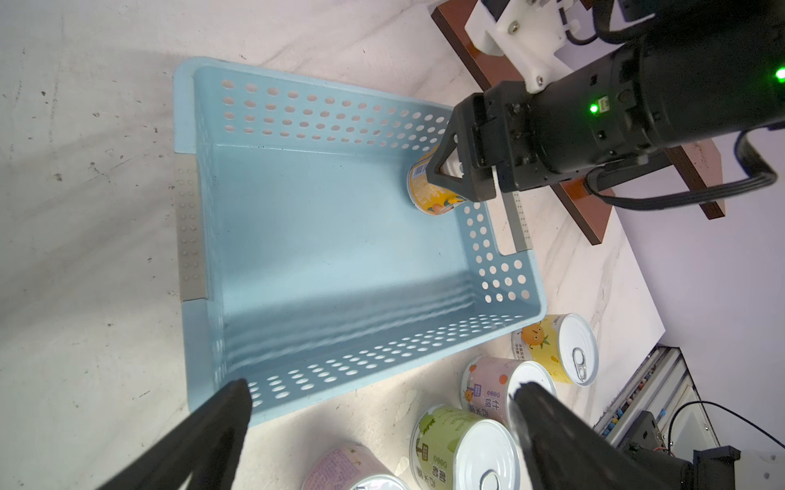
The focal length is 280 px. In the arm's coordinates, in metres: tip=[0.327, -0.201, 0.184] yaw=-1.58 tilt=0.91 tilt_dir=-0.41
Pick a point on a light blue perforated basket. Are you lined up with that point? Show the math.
Light blue perforated basket: pixel (336, 288)
Where the gripper would land if lowered straight down: (313, 373)
Offset right in the picture ≈ 0.028 m
Offset up in the picture ≈ 0.065 m
Picture right, in the arm's axes = (cos(yaw), sin(yaw)) = (cos(-1.58), sin(-1.58)) = (-0.009, -1.000)
Picture up, in the arm's axes = (-sin(yaw), cos(yaw)) = (1.000, -0.009)
Move = offset right × picture right + offset up × picture up = 0.028 × (-0.009, -1.000) + 0.065 × (1.000, -0.009) = (0.065, -0.029) m
Goal = tip + move = (0.327, -0.201) + (0.065, -0.029) = (0.392, -0.230) m
Distance to move = √(0.065² + (-0.029)²) = 0.071 m
Lined up (within 0.02 m)? 0.071 ≥ 0.02, so no
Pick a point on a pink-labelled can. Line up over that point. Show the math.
Pink-labelled can: pixel (494, 376)
Where the gripper would land if lowered straight down: (313, 373)
Offset right in the picture ≈ 0.186 m
Offset up in the picture ≈ -0.011 m
Picture right, in the arm's axes = (cos(yaw), sin(yaw)) = (cos(-1.58), sin(-1.58)) = (-0.009, -1.000)
Picture up, in the arm's axes = (-sin(yaw), cos(yaw)) = (1.000, -0.009)
Move = offset right × picture right + offset up × picture up = 0.186 × (-0.009, -1.000) + (-0.011) × (1.000, -0.009) = (-0.013, -0.186) m
Goal = tip + move = (0.327, -0.201) + (-0.013, -0.186) = (0.314, -0.387) m
Distance to move = √((-0.013)² + (-0.186)²) = 0.186 m
Lined up already (within 0.02 m)? 0.186 ≥ 0.02, so no
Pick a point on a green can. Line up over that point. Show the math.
Green can: pixel (462, 450)
Where the gripper would land if lowered straight down: (313, 373)
Offset right in the picture ≈ 0.124 m
Offset up in the picture ≈ -0.058 m
Picture right, in the arm's axes = (cos(yaw), sin(yaw)) = (cos(-1.58), sin(-1.58)) = (-0.009, -1.000)
Picture up, in the arm's axes = (-sin(yaw), cos(yaw)) = (1.000, -0.009)
Move = offset right × picture right + offset up × picture up = 0.124 × (-0.009, -1.000) + (-0.058) × (1.000, -0.009) = (-0.059, -0.123) m
Goal = tip + move = (0.327, -0.201) + (-0.059, -0.123) = (0.268, -0.324) m
Distance to move = √((-0.059)² + (-0.123)²) = 0.136 m
Lined up already (within 0.02 m)? 0.136 ≥ 0.02, so no
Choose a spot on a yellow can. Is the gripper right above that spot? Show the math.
Yellow can: pixel (557, 342)
Where the gripper would land if lowered straight down: (313, 373)
Offset right in the picture ≈ 0.271 m
Offset up in the picture ≈ 0.018 m
Picture right, in the arm's axes = (cos(yaw), sin(yaw)) = (cos(-1.58), sin(-1.58)) = (-0.009, -1.000)
Picture up, in the arm's axes = (-sin(yaw), cos(yaw)) = (1.000, -0.009)
Move = offset right × picture right + offset up × picture up = 0.271 × (-0.009, -1.000) + 0.018 × (1.000, -0.009) = (0.016, -0.271) m
Goal = tip + move = (0.327, -0.201) + (0.016, -0.271) = (0.343, -0.472) m
Distance to move = √(0.016² + (-0.271)²) = 0.271 m
Lined up (within 0.02 m)? 0.271 ≥ 0.02, so no
